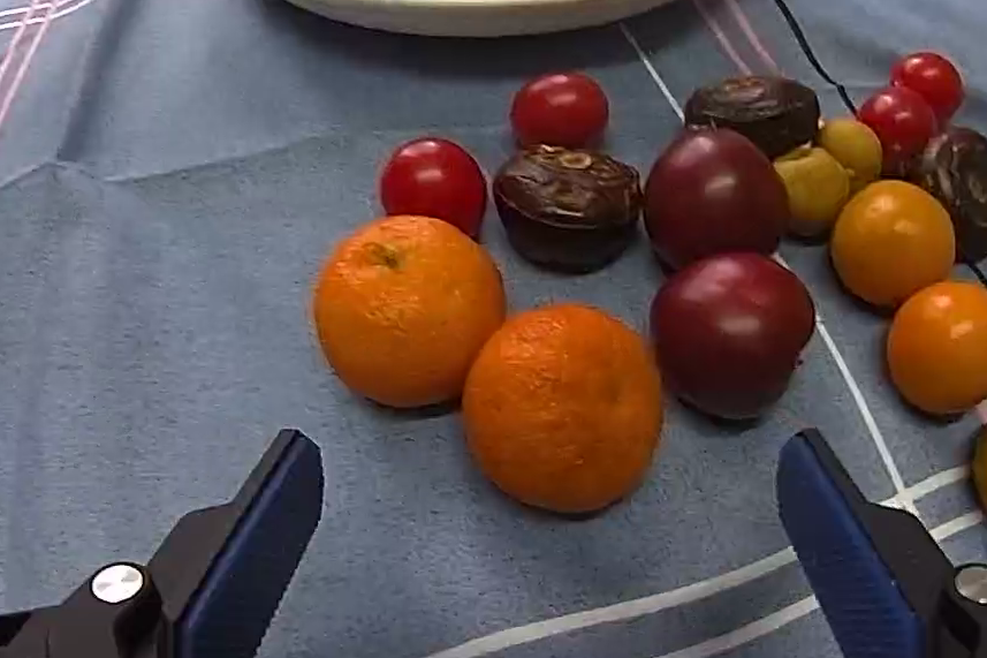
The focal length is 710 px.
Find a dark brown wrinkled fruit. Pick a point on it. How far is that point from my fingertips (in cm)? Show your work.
Where the fingertips would meet: pixel (546, 443), depth ≈ 13.1 cm
Dark brown wrinkled fruit: pixel (567, 205), depth ≈ 18.2 cm
Ahead = object depth - fingertip depth = 18.2 - 13.1 = 5.1 cm
Right of the fingertips ≈ 0.5 cm
Down from the fingertips ≈ -4.8 cm
Total distance = √(ahead² + right² + down²) = √(5.1² + 0.5² + (-4.8)²) = 7.0 cm
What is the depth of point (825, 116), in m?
0.249
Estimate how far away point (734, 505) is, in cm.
15.4
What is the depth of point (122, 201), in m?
0.198
